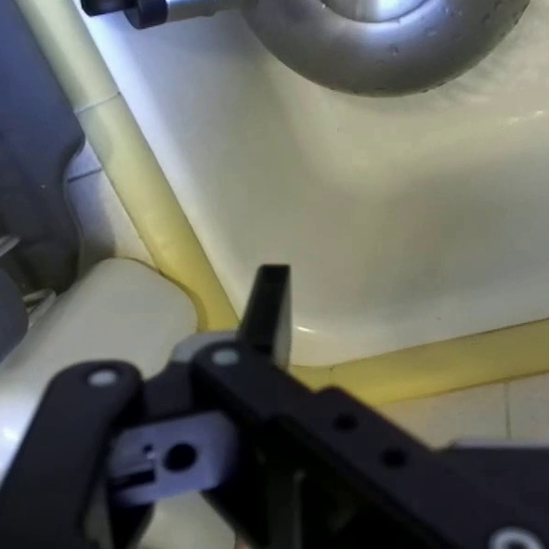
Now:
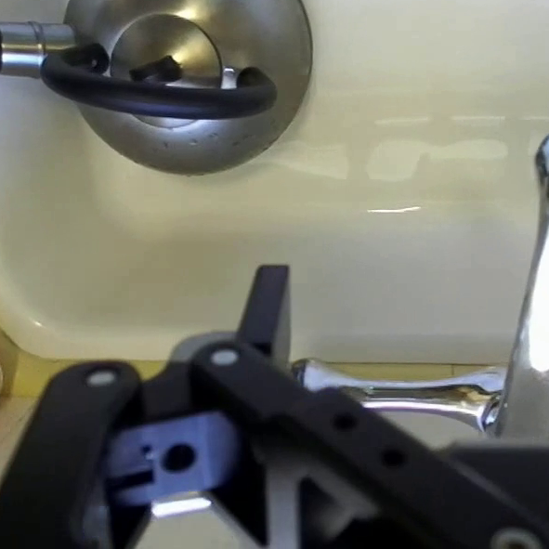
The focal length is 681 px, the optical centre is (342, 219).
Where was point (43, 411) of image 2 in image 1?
on the gripper
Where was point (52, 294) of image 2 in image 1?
[301, 288]
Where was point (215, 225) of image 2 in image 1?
[459, 157]
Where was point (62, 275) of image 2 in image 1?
[305, 262]
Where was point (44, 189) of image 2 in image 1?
[254, 165]
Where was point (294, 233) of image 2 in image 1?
out of view
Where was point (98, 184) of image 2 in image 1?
[309, 147]
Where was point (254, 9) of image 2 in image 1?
out of view
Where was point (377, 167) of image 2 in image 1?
out of view
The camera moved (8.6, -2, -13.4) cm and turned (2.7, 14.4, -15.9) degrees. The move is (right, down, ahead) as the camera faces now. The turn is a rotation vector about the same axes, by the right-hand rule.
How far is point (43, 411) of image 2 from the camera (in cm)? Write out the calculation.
Match in image 1: it moves with the camera, so can't triangulate
Depth ≈ 10.0 cm
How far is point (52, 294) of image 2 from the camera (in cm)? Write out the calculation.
Match in image 1: (301, 288)
Lens distortion: small
With the camera's turn undone = (301, 288) rotated by (-2.7, -14.4, 15.9) degrees = (101, 285)
Shift in x = 101 - 52 = 49 px
Pixels from centre = 101 - 342 = -241 px
Depth = (focal length * move right - pixels from centre * move ahead) / shift = (681 * 8.6 - (-241) * (-13.4)) / 49 = (5856.6 - 3229.4) / 49 = 2627.2 / 49 = 53.6 cm
